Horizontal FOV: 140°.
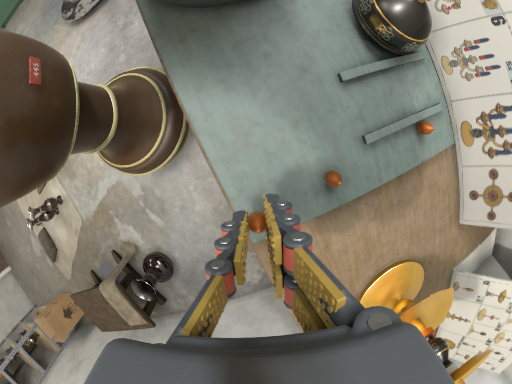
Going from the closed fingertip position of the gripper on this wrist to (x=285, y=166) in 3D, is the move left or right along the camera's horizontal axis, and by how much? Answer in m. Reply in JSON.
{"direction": "right", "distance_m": 0.029}

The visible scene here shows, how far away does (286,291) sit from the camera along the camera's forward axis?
0.345ft

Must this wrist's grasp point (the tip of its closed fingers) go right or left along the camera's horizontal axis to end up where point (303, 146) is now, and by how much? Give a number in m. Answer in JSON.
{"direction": "right", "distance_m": 0.047}

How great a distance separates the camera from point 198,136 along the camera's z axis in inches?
7.87

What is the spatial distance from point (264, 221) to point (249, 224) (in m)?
0.01

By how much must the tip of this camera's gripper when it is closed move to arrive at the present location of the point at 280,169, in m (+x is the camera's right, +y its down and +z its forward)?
(0.024, -0.052, 0.044)

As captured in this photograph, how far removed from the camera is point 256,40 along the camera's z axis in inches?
6.82

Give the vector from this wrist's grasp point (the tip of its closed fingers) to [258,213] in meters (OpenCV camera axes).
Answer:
(0.001, -0.011, 0.009)

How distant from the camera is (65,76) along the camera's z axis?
261 millimetres

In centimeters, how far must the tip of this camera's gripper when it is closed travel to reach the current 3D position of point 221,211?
96.2

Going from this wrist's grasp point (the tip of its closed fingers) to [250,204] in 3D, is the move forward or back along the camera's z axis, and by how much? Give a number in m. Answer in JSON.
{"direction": "forward", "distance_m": 0.053}

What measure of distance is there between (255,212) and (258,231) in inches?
0.84

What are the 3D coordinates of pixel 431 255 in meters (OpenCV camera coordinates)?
(0.304, 0.110, 0.263)

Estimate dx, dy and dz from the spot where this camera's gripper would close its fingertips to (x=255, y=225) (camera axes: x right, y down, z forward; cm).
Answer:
(-0.1, -0.3, -0.2)

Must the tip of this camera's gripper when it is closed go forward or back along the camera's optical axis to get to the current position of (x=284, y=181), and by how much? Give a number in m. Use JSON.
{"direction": "forward", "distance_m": 0.047}

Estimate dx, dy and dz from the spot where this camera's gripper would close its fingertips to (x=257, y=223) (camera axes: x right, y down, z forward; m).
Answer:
(0.000, -0.004, -0.002)

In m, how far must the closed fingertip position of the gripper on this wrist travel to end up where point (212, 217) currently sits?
0.98

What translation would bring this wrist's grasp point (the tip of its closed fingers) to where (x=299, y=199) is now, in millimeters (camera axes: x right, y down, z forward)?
(45, -21, 52)

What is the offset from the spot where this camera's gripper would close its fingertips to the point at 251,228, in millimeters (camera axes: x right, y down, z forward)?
(-5, 1, 2)

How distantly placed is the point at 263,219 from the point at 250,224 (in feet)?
0.04
